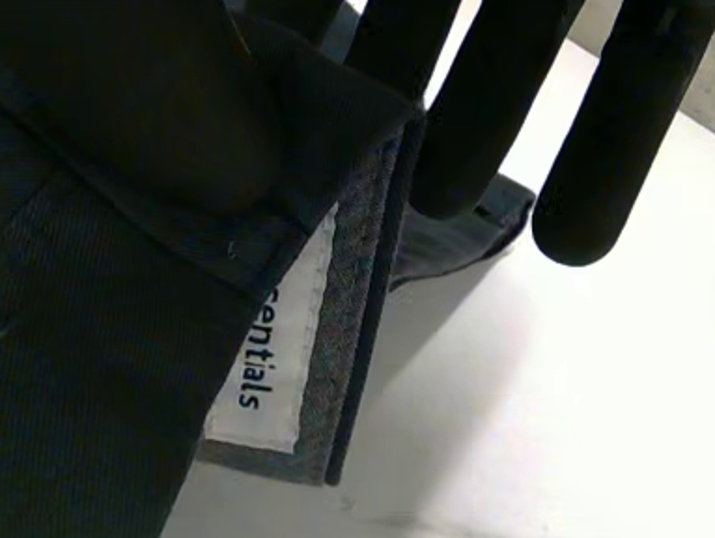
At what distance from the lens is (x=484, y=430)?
0.231 m

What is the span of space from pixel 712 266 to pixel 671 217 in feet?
0.126

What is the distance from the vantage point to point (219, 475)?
0.600ft

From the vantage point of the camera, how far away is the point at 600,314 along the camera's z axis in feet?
1.002

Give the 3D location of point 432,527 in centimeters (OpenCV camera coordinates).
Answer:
(2.0, 6.8, 19.7)

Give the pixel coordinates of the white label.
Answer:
(264,359)

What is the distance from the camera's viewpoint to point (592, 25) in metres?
0.615

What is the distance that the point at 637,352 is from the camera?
11.71 inches

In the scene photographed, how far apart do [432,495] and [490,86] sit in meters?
0.121

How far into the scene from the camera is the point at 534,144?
420 millimetres

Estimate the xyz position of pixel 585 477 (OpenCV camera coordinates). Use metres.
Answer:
(0.072, 0.065, 0.235)

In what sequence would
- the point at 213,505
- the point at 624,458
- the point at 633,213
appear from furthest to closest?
the point at 633,213 > the point at 624,458 > the point at 213,505

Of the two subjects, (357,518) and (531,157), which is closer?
(357,518)

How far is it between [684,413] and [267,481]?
174 mm

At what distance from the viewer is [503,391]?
0.248 meters

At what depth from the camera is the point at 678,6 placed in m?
0.111

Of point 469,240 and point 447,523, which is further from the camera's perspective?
point 469,240

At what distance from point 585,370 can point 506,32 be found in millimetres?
177
